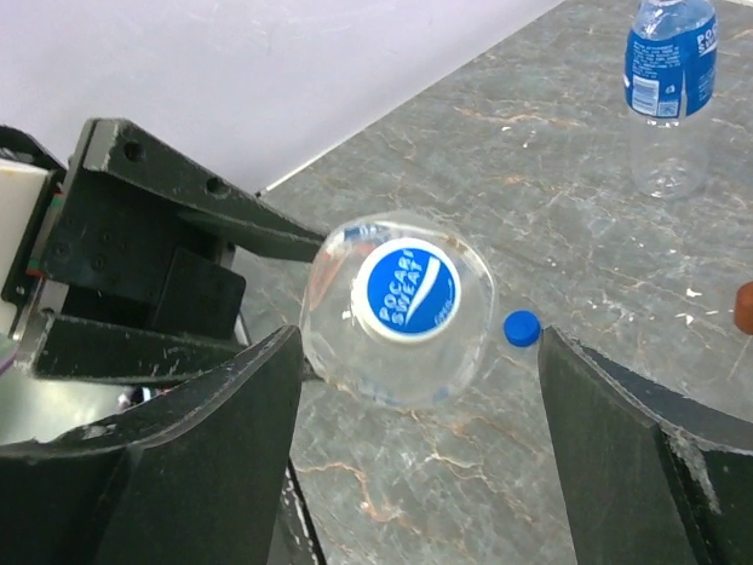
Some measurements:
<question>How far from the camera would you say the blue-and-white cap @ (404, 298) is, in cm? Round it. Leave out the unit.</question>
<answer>14</answer>
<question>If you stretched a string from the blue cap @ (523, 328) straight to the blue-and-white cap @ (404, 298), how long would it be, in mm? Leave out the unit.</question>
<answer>308</answer>
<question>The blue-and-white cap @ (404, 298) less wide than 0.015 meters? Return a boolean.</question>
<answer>False</answer>
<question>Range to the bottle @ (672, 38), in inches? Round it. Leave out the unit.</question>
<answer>14</answer>
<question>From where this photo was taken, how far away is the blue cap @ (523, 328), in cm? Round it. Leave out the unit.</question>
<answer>43</answer>
